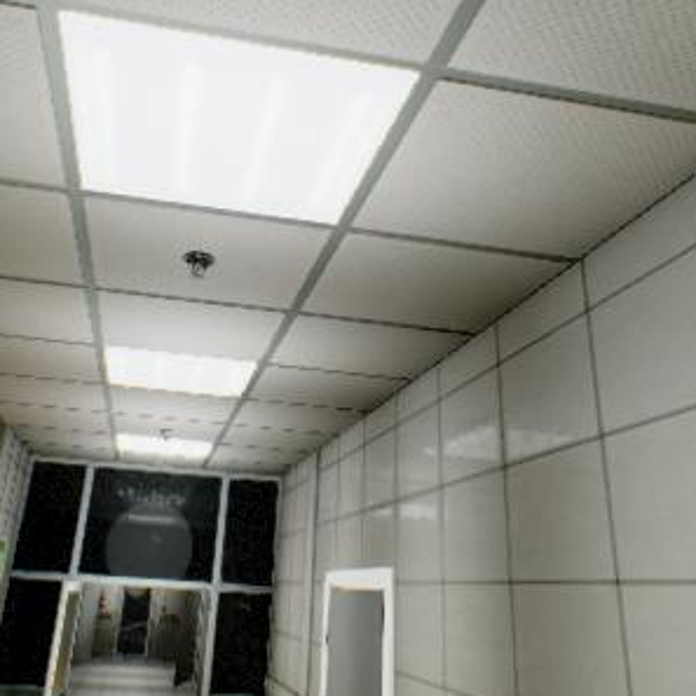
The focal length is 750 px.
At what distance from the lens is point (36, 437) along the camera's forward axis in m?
7.66

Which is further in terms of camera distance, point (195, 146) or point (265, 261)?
point (265, 261)

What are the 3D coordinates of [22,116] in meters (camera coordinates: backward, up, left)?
(-2.17, 0.72, 1.01)

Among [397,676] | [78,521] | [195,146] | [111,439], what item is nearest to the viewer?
[195,146]

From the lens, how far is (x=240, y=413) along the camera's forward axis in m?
6.15

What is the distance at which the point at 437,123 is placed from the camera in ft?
7.11

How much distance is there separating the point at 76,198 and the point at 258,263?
84cm

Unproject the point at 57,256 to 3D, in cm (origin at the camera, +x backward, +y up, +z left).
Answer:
(-321, 42, 129)

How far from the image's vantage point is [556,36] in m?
1.80

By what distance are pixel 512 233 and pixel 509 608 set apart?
167 centimetres

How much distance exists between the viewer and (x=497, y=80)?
1.99 meters

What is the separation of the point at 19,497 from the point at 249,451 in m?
2.85

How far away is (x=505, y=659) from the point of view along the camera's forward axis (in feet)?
11.5

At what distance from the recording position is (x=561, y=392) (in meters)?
3.19

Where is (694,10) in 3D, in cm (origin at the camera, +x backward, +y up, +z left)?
(-171, 79, -81)

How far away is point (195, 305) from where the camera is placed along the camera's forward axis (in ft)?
12.3

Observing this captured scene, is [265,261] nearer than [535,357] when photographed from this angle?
Yes

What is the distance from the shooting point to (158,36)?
1811mm

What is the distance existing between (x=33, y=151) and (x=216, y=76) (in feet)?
2.62

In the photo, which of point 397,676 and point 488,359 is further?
point 397,676

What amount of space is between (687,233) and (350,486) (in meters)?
4.27

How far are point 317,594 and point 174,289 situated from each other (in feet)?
14.2

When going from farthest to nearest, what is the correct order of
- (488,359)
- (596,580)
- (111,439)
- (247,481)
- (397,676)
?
1. (247,481)
2. (111,439)
3. (397,676)
4. (488,359)
5. (596,580)
